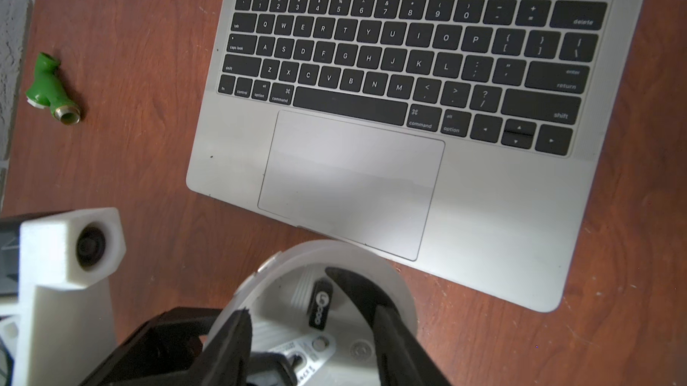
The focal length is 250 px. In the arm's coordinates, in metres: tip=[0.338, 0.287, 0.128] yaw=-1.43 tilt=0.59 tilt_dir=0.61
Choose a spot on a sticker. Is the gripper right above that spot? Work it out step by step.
Sticker: pixel (305, 354)
Going straight down, the gripper lands at: (317, 321)
Offset right in the image ~ -0.006 m
Offset up in the image ~ -0.014 m
Image right, in the arm's axes = (cos(yaw), sin(yaw)) = (cos(-1.43), sin(-1.43)) = (0.140, -0.990)
Image up, in the arm's axes = (-sin(yaw), cos(yaw)) = (0.990, 0.140)
Move = offset right * image right + offset up * image up = -0.006 * (0.140, -0.990) + (-0.014) * (0.990, 0.140) = (-0.015, 0.004) m
Target = tip + move = (0.338, 0.287) + (-0.015, 0.004) = (0.323, 0.291) m
Distance to move = sqrt((-0.015)**2 + 0.004**2) = 0.016 m
Lined up (within 0.02 m)? 0.016 < 0.02, so yes
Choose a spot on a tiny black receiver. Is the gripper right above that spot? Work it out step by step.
Tiny black receiver: pixel (321, 304)
Going straight down, the gripper lands at: (317, 321)
Offset right in the image ~ 0.001 m
Offset up in the image ~ 0.007 m
Image right, in the arm's axes = (cos(yaw), sin(yaw)) = (cos(-1.43), sin(-1.43)) = (0.140, -0.990)
Image up, in the arm's axes = (-sin(yaw), cos(yaw)) = (0.990, 0.140)
Move = offset right * image right + offset up * image up = 0.001 * (0.140, -0.990) + 0.007 * (0.990, 0.140) = (0.007, 0.000) m
Target = tip + move = (0.338, 0.287) + (0.007, 0.000) = (0.345, 0.287) m
Distance to move = sqrt(0.007**2 + 0.000**2) = 0.007 m
Lined up (within 0.02 m)? 0.007 < 0.02, so yes
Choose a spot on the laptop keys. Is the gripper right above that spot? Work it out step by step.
Laptop keys: pixel (395, 57)
Going straight down, the gripper lands at: (317, 321)
Offset right in the image ~ 0.031 m
Offset up in the image ~ 0.146 m
Image right, in the arm's axes = (cos(yaw), sin(yaw)) = (cos(-1.43), sin(-1.43)) = (0.140, -0.990)
Image up, in the arm's axes = (-sin(yaw), cos(yaw)) = (0.990, 0.140)
Move = offset right * image right + offset up * image up = 0.031 * (0.140, -0.990) + 0.146 * (0.990, 0.140) = (0.149, -0.010) m
Target = tip + move = (0.338, 0.287) + (0.149, -0.010) = (0.487, 0.277) m
Distance to move = sqrt(0.149**2 + (-0.010)**2) = 0.149 m
Lined up (within 0.02 m)? 0.149 >= 0.02, so no
